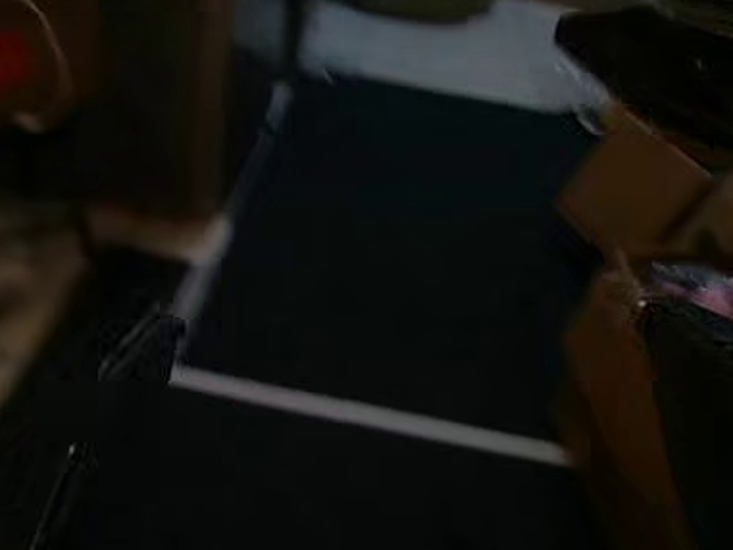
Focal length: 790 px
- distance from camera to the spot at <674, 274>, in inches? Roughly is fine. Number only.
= 39
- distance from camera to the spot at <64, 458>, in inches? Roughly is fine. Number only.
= 3
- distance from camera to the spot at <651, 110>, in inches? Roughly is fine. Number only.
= 5
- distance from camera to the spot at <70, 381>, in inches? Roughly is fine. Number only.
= 3
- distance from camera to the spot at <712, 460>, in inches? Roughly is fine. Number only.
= 4
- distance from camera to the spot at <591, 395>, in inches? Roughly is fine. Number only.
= 42
